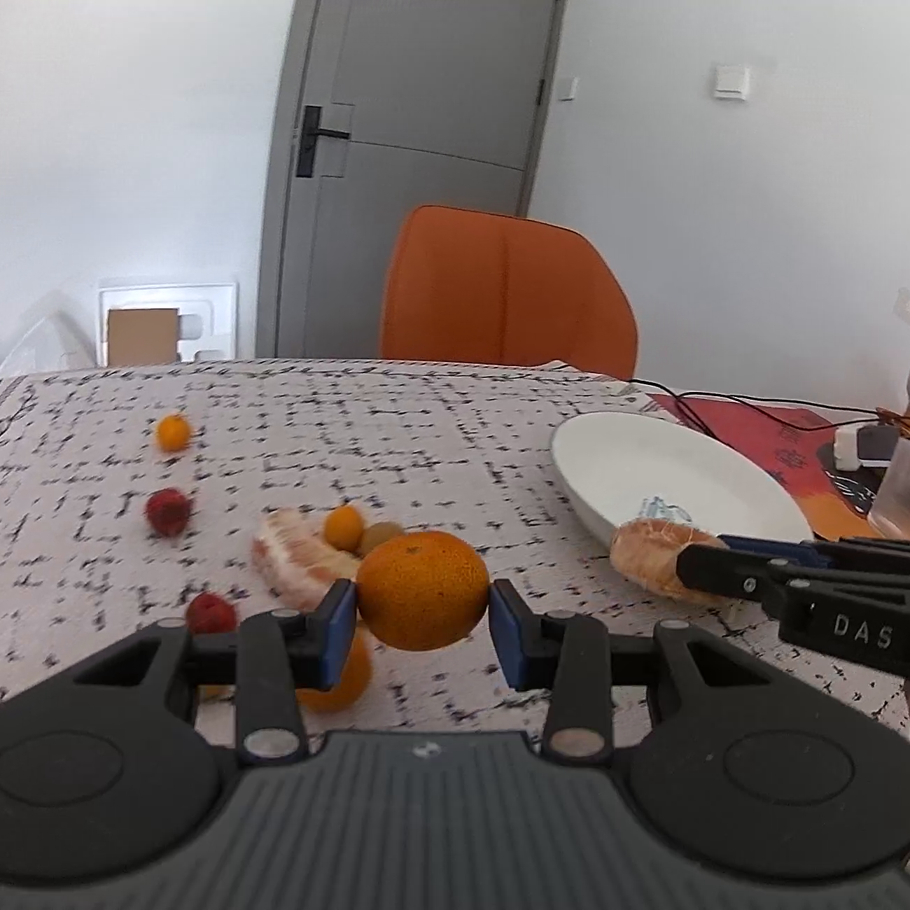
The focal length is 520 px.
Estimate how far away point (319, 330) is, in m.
1.66
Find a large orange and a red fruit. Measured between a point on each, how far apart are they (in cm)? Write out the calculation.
Large orange: at (424, 582), depth: about 14.1 cm
Red fruit: at (168, 507), depth: about 24.6 cm
Offset across the image: about 13.3 cm
Depth offset = 24.6 - 14.1 = 10.5 cm
Distance = sqrt(offset across the image^2 + depth offset^2) = sqrt(13.3^2 + 10.5^2) = 16.9 cm
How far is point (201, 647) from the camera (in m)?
0.09
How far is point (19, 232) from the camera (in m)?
1.15
